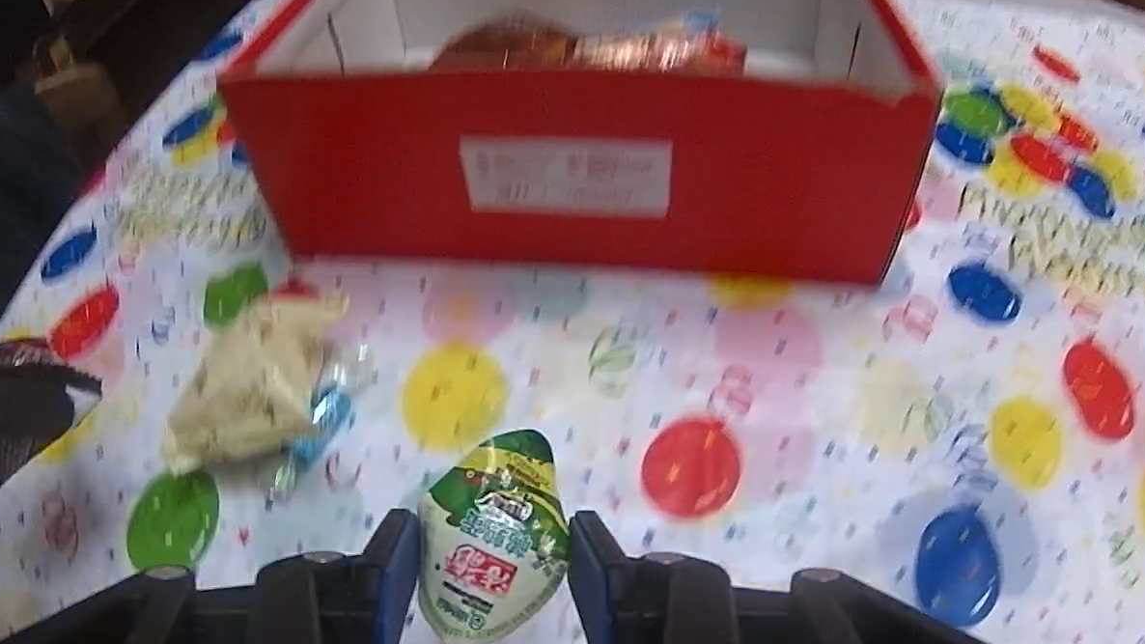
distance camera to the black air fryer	no black air fryer in view
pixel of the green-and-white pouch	<496, 538>
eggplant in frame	no
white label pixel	<569, 176>
